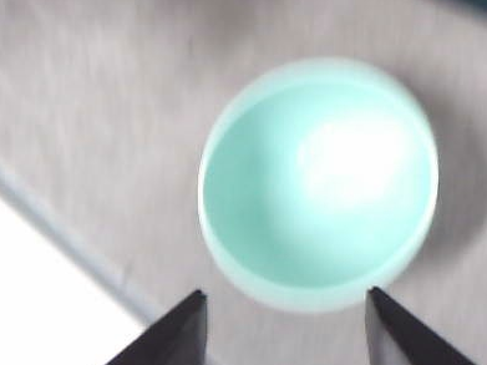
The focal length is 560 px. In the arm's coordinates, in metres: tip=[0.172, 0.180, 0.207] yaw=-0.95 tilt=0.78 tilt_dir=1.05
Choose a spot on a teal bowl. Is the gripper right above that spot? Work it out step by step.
Teal bowl: pixel (318, 181)
Where the gripper would land: (423, 339)
Offset right in the picture ~ -0.054 m
Offset up in the picture ~ 0.089 m
Picture right, in the arm's axes = (cos(yaw), sin(yaw)) = (cos(-0.95), sin(-0.95)) = (0.582, -0.813)
Picture up, in the arm's axes = (-sin(yaw), cos(yaw)) = (0.813, 0.582)
Move = offset right * picture right + offset up * picture up = -0.054 * (0.582, -0.813) + 0.089 * (0.813, 0.582) = (0.041, 0.096) m
New position = tip + move = (0.172, 0.180) + (0.041, 0.096) = (0.213, 0.276) m
Distance to move = sqrt(0.041**2 + 0.096**2) = 0.104 m
Lined up (within 0.02 m)? 0.104 >= 0.02, so no
